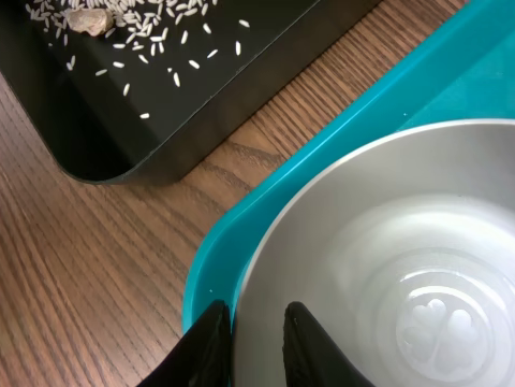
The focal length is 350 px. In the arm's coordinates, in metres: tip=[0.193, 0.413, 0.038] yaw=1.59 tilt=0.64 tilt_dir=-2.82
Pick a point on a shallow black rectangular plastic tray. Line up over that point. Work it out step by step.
Shallow black rectangular plastic tray: at (112, 146)
Going straight down, the gripper lands at: (282, 298)
Error right in the image ≈ -0.084 m
Error up in the image ≈ 0.070 m
Image right, in the arm's axes = (cos(yaw), sin(yaw)) = (cos(1.59), sin(1.59)) = (-0.019, 1.000)
Image up, in the arm's axes = (-sin(yaw), cos(yaw)) = (-1.000, -0.019)
Move = error right × image right + error up × image up = -0.084 × (-0.019, 1.000) + 0.070 × (-1.000, -0.019) = (-0.068, -0.085) m
New position = tip + move = (0.193, 0.413) + (-0.068, -0.085) = (0.125, 0.328) m
Length of the move = √((-0.068)² + (-0.085)²) = 0.109 m
Already lined up (within 0.02 m)? 0.109 ≥ 0.02, so no
